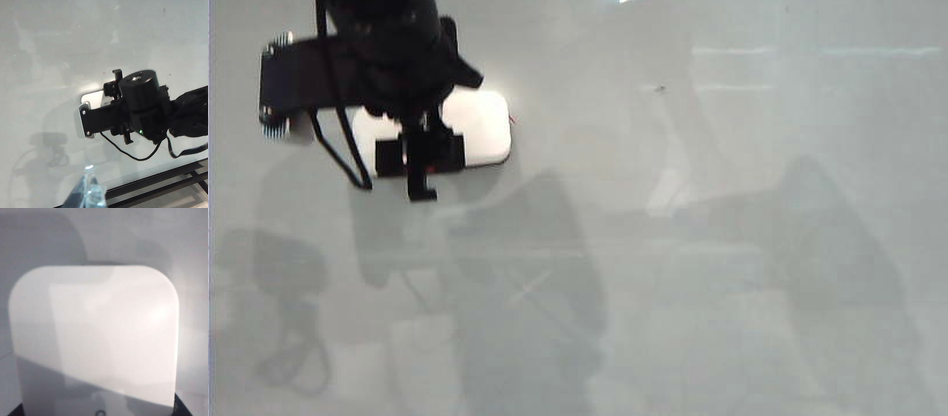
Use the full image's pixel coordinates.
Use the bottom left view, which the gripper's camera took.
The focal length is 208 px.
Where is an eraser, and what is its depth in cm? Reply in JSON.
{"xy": [95, 337], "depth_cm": 8.3}
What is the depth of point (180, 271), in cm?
14.5
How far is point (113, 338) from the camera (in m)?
0.084
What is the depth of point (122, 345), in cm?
8.5
